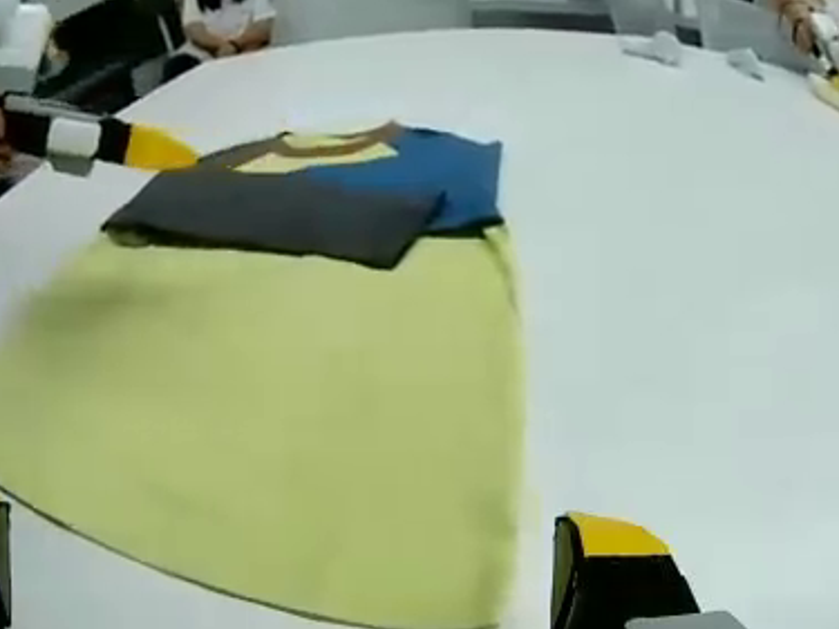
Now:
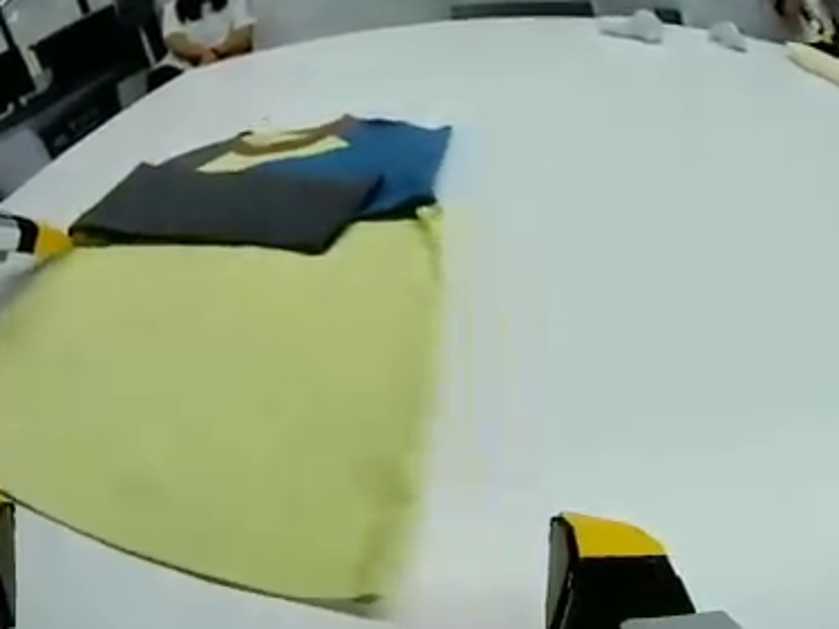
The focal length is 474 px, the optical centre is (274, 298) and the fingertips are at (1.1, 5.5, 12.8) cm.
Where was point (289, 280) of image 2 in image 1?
[353, 295]
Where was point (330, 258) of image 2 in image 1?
[397, 274]
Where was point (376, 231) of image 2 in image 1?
[443, 249]
